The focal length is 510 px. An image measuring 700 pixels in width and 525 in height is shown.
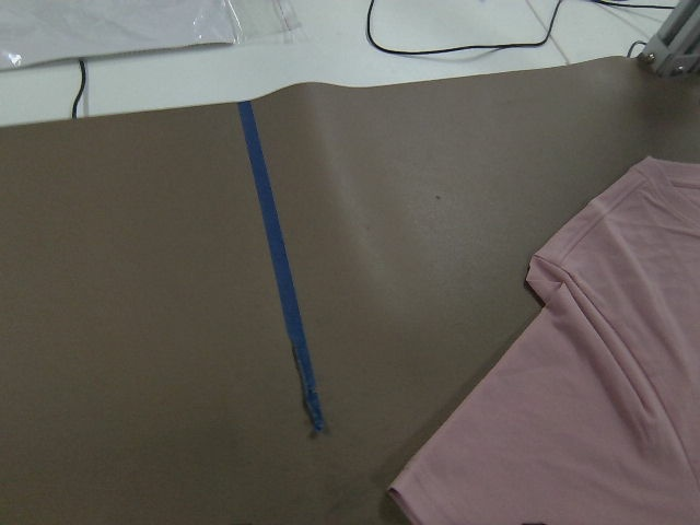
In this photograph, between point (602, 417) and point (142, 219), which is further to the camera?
point (142, 219)

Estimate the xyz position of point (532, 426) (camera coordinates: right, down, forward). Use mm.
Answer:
(105, 93, 294)

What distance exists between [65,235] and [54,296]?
0.042 meters

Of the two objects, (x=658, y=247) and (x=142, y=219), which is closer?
(x=142, y=219)

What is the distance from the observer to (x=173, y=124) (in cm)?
37.1

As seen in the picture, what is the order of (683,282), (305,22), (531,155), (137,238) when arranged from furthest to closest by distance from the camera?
(305,22) → (531,155) → (683,282) → (137,238)

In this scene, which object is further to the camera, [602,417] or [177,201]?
[177,201]

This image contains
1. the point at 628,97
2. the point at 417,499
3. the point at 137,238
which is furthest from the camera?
the point at 628,97

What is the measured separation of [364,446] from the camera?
27.8 centimetres

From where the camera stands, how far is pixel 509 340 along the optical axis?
0.320 m

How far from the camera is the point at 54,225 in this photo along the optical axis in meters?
0.321

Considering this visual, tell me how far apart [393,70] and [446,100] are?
18.7 centimetres

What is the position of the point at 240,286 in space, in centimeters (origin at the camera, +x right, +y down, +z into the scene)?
(-6.8, 1.3, 31.5)

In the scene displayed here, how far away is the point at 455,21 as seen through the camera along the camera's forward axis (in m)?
0.635

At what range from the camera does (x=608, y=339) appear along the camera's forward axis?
326mm

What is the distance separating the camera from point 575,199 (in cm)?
38.2

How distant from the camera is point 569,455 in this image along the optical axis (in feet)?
0.947

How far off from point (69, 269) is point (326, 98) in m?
0.222

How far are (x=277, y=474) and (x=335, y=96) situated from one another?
0.279 meters

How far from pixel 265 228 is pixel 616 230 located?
251 mm

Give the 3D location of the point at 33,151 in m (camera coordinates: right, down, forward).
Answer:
(-0.217, -0.078, 0.347)

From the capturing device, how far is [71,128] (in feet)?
1.178

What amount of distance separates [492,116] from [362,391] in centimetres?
25.2
